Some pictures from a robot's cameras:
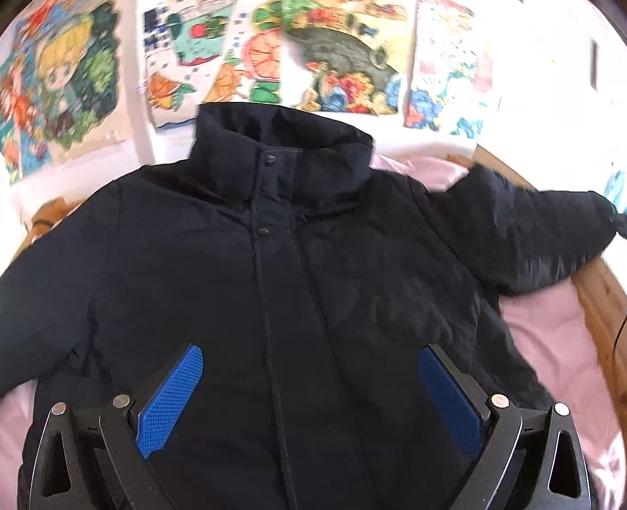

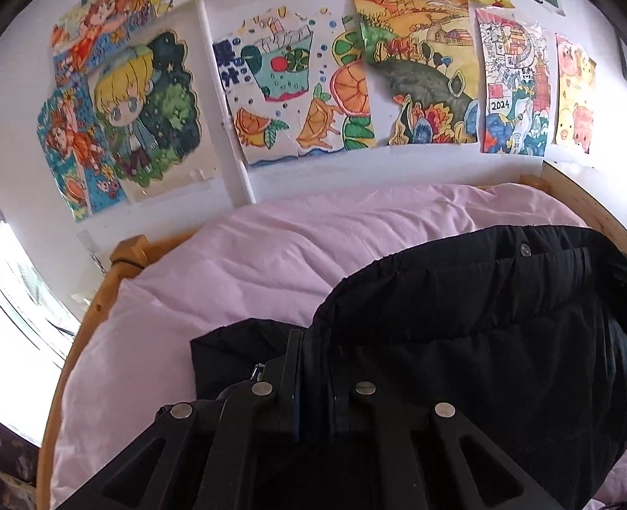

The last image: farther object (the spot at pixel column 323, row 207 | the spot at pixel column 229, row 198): The spot at pixel column 229, row 198
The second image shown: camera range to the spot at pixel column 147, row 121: 39.3 centimetres
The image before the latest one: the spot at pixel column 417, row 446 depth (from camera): 14.4 centimetres
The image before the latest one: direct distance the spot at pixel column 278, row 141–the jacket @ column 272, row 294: 20.0 centimetres
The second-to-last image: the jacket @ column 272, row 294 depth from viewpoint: 26.8 centimetres
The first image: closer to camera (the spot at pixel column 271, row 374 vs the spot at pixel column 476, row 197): The spot at pixel column 271, row 374
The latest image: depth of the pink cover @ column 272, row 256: 36.3 centimetres
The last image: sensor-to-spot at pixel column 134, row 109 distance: 37.0 centimetres
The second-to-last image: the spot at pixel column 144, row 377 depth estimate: 17.7 centimetres
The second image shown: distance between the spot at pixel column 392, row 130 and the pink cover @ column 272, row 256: 34.5 centimetres
